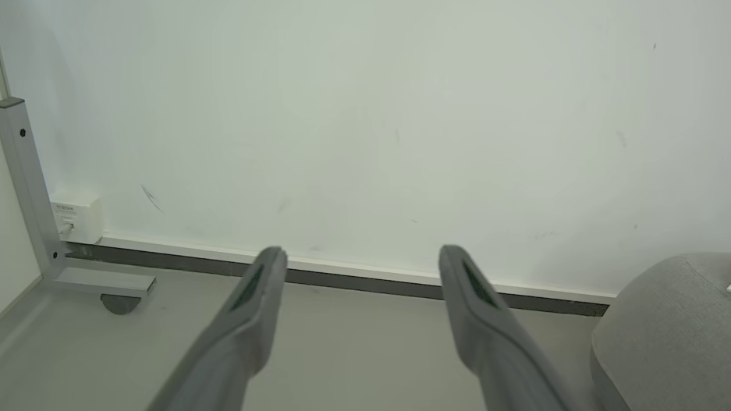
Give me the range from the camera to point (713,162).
It's roughly 76.7 centimetres from the lens.

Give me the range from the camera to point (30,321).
It's roughly 63.9 centimetres from the lens.

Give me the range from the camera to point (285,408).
It's roughly 59.1 centimetres from the lens.

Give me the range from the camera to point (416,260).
It's roughly 85.4 centimetres from the lens.

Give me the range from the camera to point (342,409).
It's roughly 60.6 centimetres from the lens.

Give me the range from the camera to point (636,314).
It's roughly 60.0 centimetres from the lens.

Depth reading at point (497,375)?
Depth: 7.2 centimetres.

